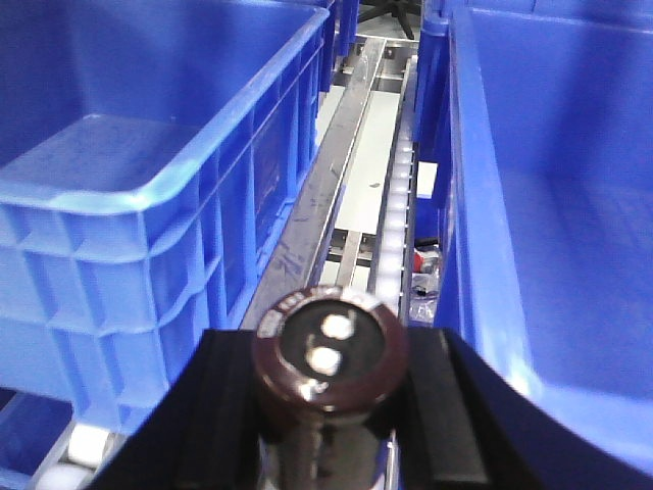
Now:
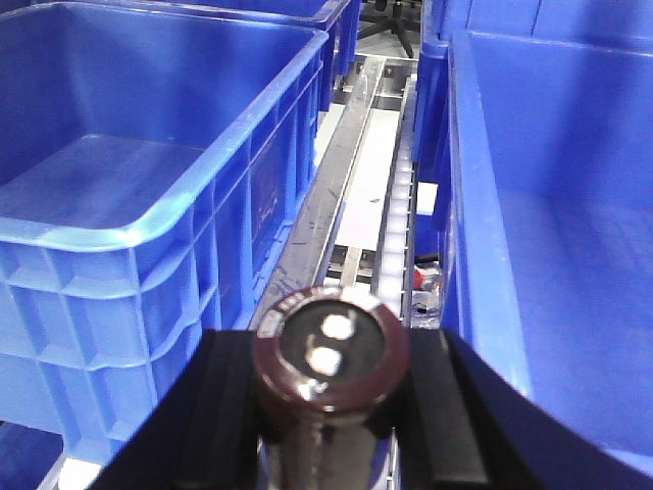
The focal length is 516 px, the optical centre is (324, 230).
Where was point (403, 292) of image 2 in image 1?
[403, 269]
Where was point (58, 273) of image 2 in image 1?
[69, 237]
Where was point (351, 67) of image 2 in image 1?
[351, 49]
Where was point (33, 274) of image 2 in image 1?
[44, 238]
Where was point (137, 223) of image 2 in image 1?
[145, 187]
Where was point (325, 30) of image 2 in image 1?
[326, 7]
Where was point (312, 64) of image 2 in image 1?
[313, 41]
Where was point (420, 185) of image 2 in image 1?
[421, 165]
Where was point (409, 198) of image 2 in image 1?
[410, 178]
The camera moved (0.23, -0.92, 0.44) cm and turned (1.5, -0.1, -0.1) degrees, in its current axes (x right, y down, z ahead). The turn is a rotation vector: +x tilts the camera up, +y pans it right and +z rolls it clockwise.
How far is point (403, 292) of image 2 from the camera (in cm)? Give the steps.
Same point in image 1: (403, 269)
Lens distortion: small
With the camera's turn undone = (403, 269) rotated by (-1.5, 0.1, 0.1) degrees = (404, 283)
Shift in y = 283 - 292 = -9 px, too small to triangulate
Estimated depth ≈ 46.6 cm
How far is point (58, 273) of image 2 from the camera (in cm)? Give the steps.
Same point in image 1: (69, 237)
Lens distortion: small
With the camera's turn undone = (69, 237) rotated by (-1.5, 0.1, 0.1) degrees = (70, 250)
Shift in y = 250 - 273 = -23 px
Pixels from centre = 250 - 230 = 20 px
Depth = (focal length * move down - pixels from centre * move ahead) / shift = (516 * (-0.92) - 20 * 0.44) / (-23) = (-474.72 - 8.8) / (-23) = -483.52 / (-23) = 21.0 cm
